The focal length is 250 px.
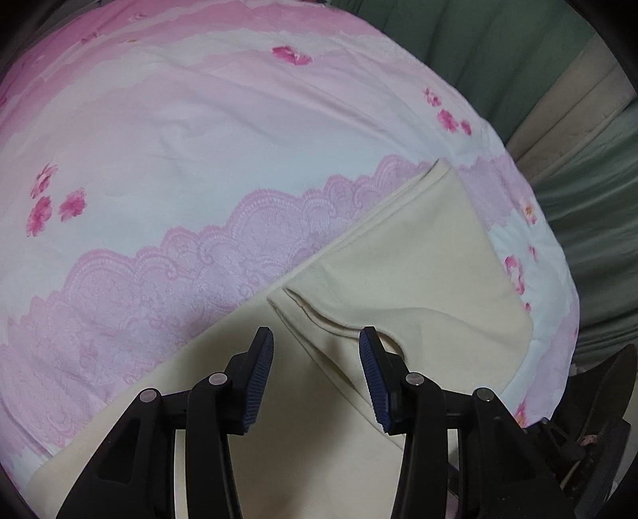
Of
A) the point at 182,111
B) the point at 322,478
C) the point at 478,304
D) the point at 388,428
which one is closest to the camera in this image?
the point at 388,428

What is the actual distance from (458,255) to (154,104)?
374 millimetres

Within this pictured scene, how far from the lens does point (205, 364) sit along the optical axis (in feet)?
0.467

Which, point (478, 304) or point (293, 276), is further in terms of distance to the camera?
point (478, 304)

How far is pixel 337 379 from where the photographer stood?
0.553 ft

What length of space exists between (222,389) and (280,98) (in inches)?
10.75

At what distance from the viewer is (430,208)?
0.739 feet

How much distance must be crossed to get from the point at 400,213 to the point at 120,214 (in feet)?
0.791

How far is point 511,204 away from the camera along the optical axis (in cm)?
33.6

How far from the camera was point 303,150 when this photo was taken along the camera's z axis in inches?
8.18

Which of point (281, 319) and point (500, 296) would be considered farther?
point (500, 296)

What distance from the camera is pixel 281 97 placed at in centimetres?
22.1

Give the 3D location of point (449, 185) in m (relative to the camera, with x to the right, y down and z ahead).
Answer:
(0.154, -0.098, 0.241)

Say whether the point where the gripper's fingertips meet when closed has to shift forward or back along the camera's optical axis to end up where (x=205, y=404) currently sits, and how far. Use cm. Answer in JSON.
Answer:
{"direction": "back", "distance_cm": 6.6}

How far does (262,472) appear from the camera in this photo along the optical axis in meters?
0.130

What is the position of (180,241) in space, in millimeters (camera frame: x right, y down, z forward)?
(-99, -21, 159)

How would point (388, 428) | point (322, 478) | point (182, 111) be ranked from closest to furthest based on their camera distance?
1. point (388, 428)
2. point (322, 478)
3. point (182, 111)

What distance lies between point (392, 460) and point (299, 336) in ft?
0.472

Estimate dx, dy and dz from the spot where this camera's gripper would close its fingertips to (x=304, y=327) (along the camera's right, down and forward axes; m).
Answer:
(-0.008, 0.005, 0.041)

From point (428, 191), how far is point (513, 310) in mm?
193

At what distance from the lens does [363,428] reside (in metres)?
0.165

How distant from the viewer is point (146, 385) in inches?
4.91

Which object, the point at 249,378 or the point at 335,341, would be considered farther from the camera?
the point at 335,341

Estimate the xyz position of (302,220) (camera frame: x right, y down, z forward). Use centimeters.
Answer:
(-1.1, -4.0, 19.2)

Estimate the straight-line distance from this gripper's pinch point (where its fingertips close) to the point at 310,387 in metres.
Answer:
0.058

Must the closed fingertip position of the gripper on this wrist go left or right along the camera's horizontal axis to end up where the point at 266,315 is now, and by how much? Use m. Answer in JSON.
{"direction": "left", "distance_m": 0.034}

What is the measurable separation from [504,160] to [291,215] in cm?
48.6
